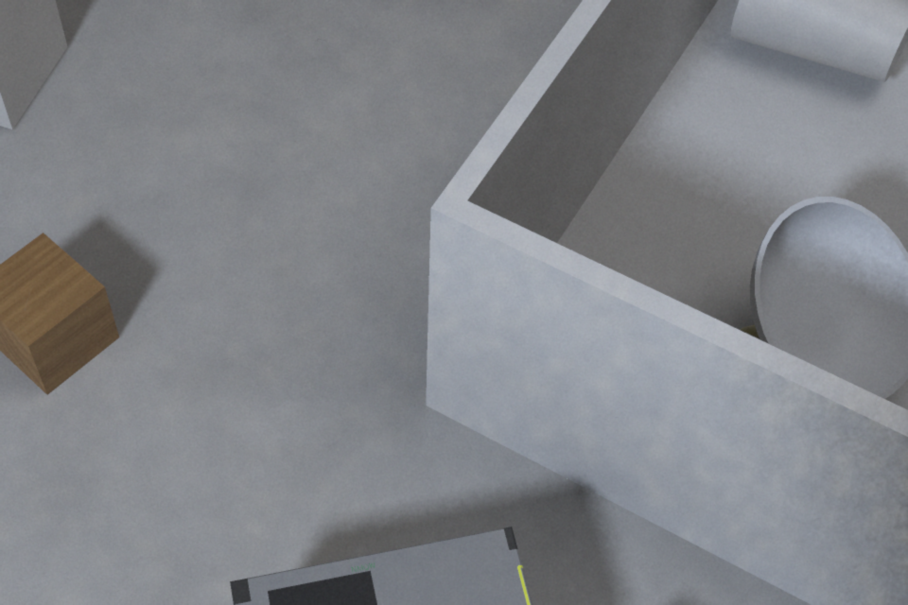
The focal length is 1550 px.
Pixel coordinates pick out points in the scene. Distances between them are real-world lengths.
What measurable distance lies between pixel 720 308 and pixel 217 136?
30.1cm

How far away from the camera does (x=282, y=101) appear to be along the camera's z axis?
0.903m

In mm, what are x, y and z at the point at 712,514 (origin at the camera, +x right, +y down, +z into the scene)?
(121, 99, 725)

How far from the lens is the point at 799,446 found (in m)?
0.643

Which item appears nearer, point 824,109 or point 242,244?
point 242,244

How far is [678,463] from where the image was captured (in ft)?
2.316

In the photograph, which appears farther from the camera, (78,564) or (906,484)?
(78,564)

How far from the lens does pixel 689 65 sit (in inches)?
36.32

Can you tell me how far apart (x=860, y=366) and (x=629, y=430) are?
14.5 centimetres

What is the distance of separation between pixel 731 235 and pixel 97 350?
1.139 ft

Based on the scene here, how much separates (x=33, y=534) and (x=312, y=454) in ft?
0.460

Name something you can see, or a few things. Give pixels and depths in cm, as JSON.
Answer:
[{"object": "cube", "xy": [51, 314], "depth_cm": 76.2}]

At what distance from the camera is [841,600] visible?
723 mm

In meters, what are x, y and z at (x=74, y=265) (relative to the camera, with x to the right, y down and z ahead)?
(-0.191, -0.019, 0.778)

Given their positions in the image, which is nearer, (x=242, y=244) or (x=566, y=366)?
(x=566, y=366)

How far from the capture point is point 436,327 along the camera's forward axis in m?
0.728

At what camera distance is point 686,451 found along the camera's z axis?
694 millimetres

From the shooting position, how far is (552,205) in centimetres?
80.0
